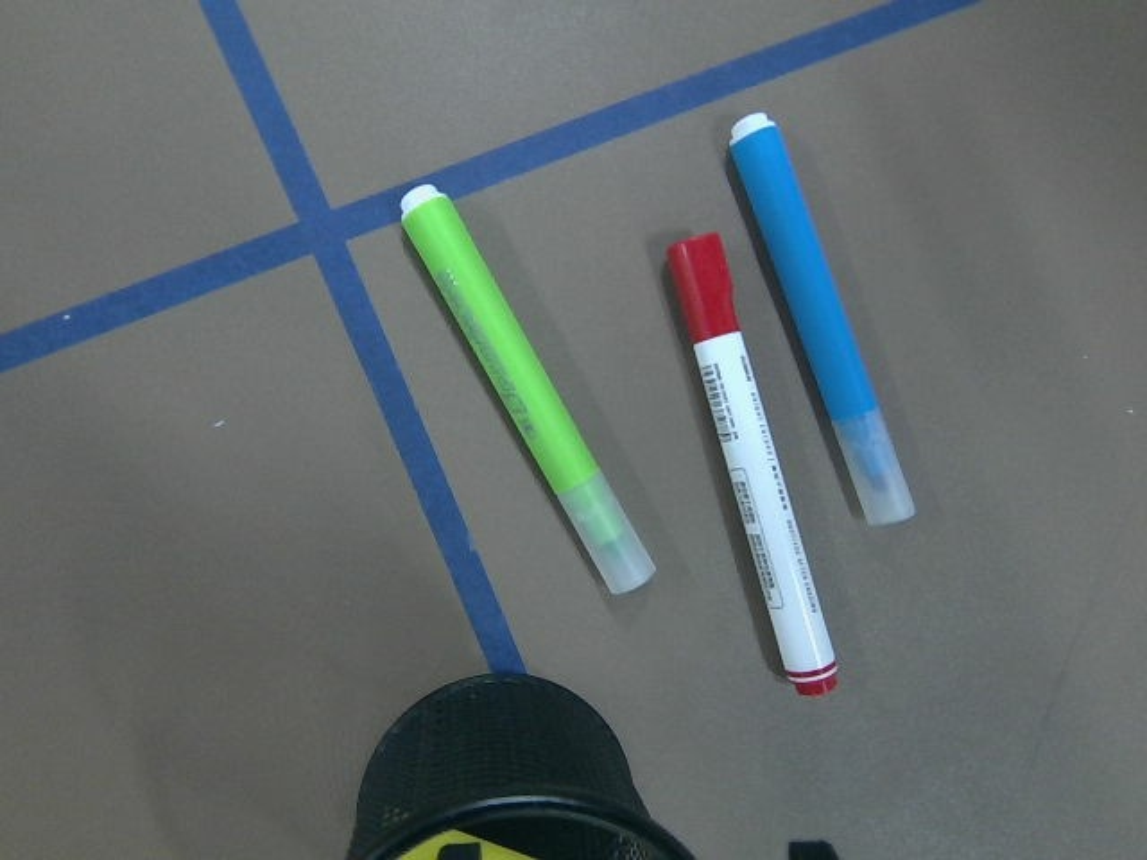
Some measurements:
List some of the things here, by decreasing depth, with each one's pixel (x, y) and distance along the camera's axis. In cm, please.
1. blue marker: [757, 146], 25.3 cm
2. red and white marker: [699, 271], 24.9 cm
3. green marker: [445, 246], 23.9 cm
4. black cup: [524, 764], 18.7 cm

